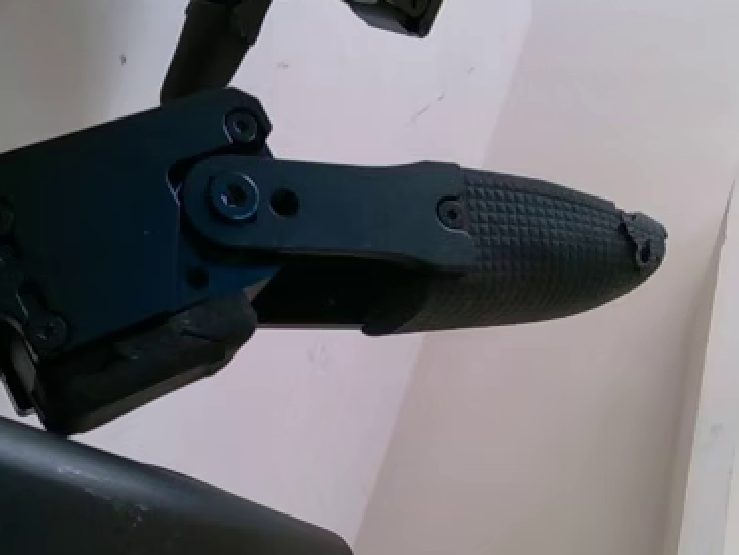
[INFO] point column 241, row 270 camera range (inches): 3
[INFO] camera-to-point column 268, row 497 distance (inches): 19
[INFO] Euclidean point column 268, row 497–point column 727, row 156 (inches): 25
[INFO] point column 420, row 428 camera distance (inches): 29
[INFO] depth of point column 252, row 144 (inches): 4
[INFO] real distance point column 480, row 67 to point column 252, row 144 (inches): 30
